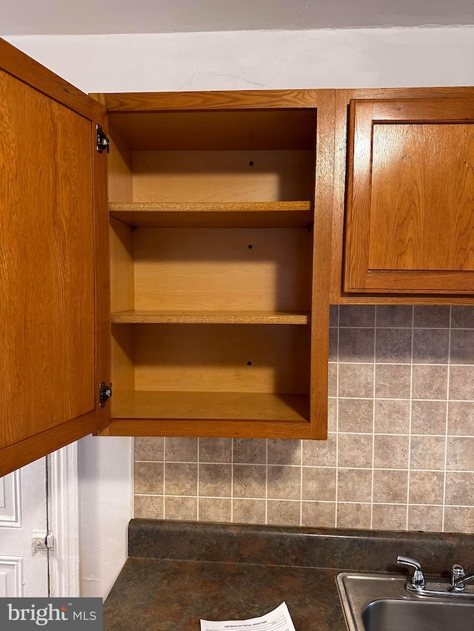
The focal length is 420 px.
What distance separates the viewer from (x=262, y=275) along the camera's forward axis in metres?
1.32

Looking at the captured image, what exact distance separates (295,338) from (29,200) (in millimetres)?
849

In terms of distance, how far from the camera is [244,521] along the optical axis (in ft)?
4.56

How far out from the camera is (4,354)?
0.73 m

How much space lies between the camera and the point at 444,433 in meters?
1.34

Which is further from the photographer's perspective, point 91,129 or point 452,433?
point 452,433

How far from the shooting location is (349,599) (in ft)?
3.96

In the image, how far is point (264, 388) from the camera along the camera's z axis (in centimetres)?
134

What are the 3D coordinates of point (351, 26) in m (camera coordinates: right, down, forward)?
(0.35, -0.88, 1.27)

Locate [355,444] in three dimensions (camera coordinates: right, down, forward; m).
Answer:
(0.39, 0.42, 1.36)

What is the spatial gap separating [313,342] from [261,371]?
0.35 m

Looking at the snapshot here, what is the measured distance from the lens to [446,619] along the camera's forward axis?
1205mm

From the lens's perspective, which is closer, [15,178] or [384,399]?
[15,178]

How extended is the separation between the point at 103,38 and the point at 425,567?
1.96m

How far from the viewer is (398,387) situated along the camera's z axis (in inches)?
53.0

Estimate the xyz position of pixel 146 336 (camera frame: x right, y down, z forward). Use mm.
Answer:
(-296, 70, 1360)

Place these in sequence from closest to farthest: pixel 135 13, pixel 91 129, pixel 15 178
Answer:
1. pixel 15 178
2. pixel 91 129
3. pixel 135 13

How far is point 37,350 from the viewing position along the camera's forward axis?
31.7 inches

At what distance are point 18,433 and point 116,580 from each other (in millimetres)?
789

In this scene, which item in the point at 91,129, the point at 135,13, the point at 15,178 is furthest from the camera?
the point at 135,13

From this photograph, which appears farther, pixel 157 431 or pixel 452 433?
pixel 452 433

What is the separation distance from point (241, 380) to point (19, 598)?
107cm

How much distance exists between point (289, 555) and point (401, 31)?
1.67 metres
